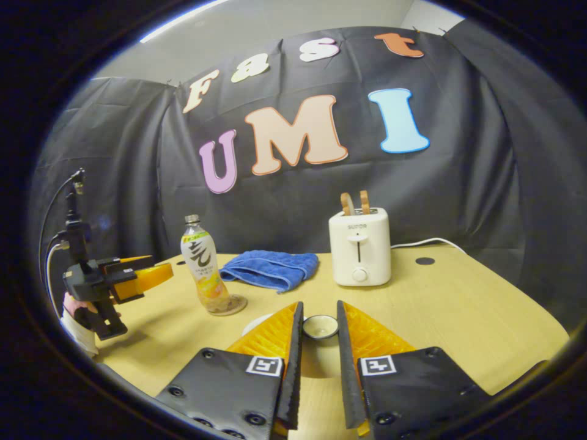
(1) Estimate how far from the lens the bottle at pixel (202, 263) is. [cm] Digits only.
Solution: 32.3
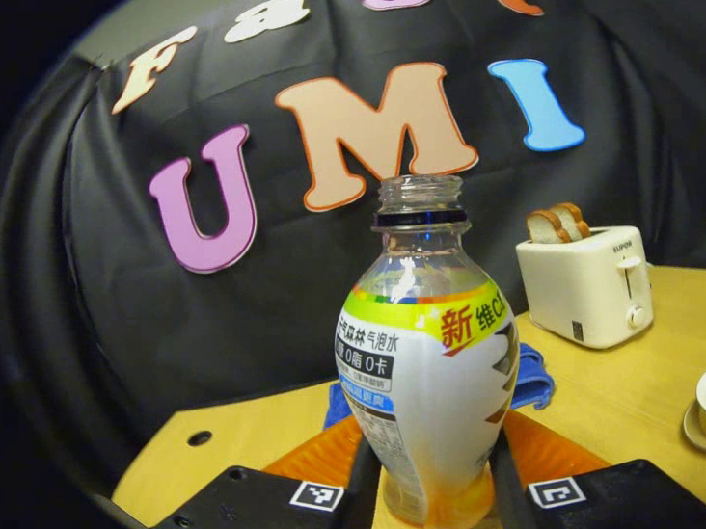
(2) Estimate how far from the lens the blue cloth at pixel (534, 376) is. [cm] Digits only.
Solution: 25.3
